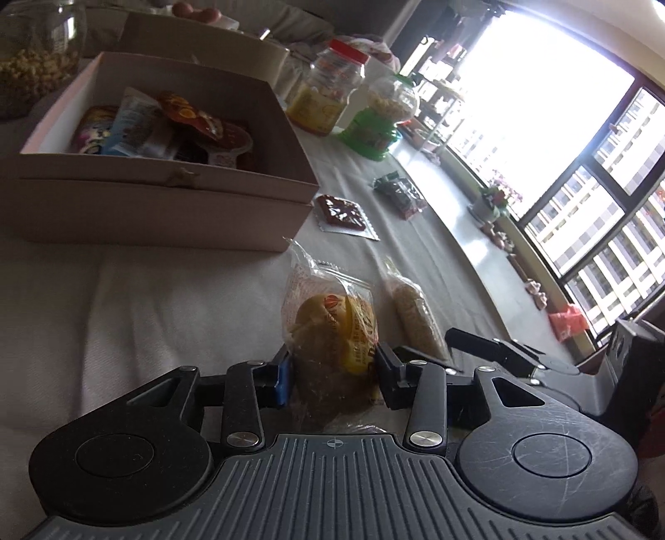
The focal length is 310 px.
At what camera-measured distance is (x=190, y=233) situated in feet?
0.615

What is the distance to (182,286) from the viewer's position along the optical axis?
0.177 m

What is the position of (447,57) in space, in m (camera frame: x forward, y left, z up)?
(2.516, -1.204, 2.289)

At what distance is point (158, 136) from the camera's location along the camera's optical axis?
196 mm

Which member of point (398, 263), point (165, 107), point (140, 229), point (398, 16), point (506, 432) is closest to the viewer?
point (506, 432)

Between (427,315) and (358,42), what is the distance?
1702mm

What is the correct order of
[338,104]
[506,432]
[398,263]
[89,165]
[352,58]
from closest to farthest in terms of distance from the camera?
1. [506,432]
2. [89,165]
3. [398,263]
4. [352,58]
5. [338,104]

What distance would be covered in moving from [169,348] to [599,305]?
3036mm

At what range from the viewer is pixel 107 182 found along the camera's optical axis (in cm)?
13.1

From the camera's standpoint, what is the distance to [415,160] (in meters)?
2.749

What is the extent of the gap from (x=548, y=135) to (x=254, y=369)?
123.87 inches

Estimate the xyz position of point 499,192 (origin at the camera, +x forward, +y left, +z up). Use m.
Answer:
(2.402, -1.467, 0.731)

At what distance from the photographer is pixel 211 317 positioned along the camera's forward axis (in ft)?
0.574

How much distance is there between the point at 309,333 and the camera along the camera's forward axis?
0.397 feet

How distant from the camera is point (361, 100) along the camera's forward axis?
49.2cm

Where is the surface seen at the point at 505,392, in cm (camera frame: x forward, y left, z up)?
(8.0, -5.3, -3.6)

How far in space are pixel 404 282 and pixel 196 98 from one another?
28.9 centimetres

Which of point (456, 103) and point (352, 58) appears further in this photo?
point (456, 103)

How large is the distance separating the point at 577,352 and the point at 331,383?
2634 mm

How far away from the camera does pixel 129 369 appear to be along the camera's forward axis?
128 mm

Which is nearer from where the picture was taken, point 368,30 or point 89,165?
point 89,165

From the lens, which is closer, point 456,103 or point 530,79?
point 530,79
